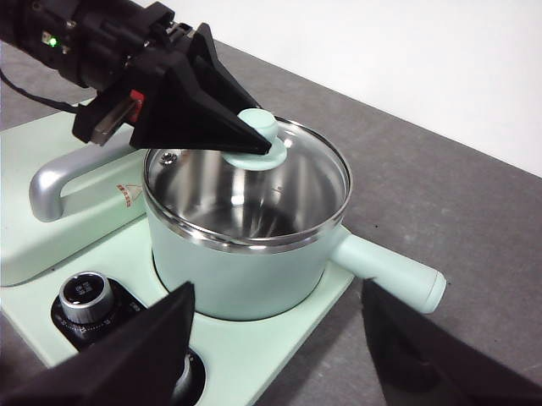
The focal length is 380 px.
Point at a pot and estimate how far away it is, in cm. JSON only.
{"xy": [243, 241], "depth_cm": 23.7}
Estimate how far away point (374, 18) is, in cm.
67.2
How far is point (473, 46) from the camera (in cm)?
59.9
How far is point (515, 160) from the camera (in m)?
0.635
